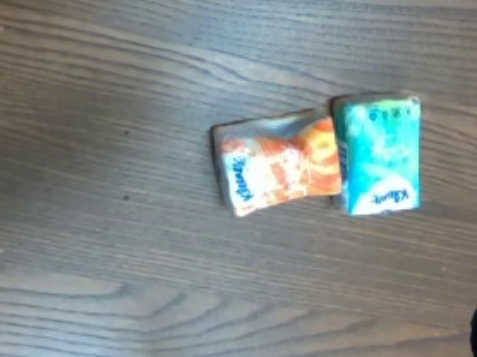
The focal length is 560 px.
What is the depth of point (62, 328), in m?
0.37
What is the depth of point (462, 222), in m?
0.40
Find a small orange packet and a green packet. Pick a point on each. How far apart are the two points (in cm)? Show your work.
Small orange packet: at (277, 151), depth ≈ 34.1 cm
Green packet: at (380, 115), depth ≈ 34.9 cm
Offset in the image plane ≈ 6.9 cm
Depth offset = 34.9 - 34.1 = 0.8 cm
Total distance = √(offset in the image plane² + depth offset²) = √(6.9² + 0.8²) = 6.9 cm
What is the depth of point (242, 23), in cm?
35.9
